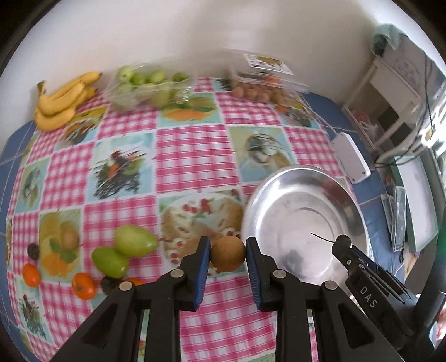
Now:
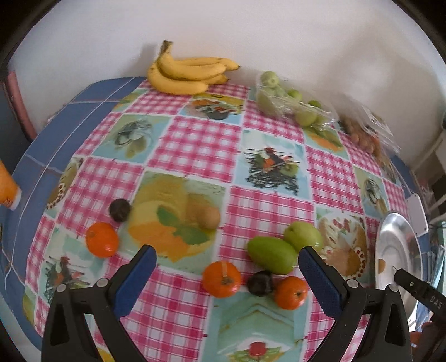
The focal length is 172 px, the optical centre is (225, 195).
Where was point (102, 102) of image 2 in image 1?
[14, 158]
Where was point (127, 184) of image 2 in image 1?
[34, 229]
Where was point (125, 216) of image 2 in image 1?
[37, 254]
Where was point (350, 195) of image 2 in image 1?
[217, 166]
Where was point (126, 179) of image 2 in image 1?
[32, 226]
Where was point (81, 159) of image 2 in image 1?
[11, 219]
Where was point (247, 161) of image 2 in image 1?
[96, 176]
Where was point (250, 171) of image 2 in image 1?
[97, 185]
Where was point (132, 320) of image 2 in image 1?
[62, 324]
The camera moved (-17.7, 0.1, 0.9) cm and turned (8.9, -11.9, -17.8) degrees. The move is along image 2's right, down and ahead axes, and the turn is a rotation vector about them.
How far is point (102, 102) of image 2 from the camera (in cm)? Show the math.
Match in image 1: (14, 158)
Lens distortion: too large to triangulate
Estimated depth ≈ 30.6 cm
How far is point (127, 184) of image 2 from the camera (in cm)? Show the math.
Match in image 1: (34, 229)
Lens distortion: too large to triangulate
Estimated depth ≈ 20.4 cm
